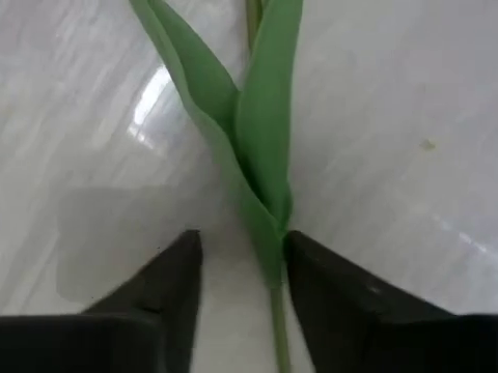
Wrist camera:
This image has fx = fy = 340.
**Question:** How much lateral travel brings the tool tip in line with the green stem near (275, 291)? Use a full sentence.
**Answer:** Centering the tool tip on the green stem near (275, 291) calls for a sideways translation of 1 centimetre to the right.

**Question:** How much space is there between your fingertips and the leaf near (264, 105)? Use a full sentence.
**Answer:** Measured at the fingertips, my distance to the leaf near (264, 105) is 5 centimetres.

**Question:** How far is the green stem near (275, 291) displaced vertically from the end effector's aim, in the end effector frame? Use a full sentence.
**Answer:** To bring the jaws onto the green stem near (275, 291) vertically in the wrist view, the gripper should travel 1 centimetre down.

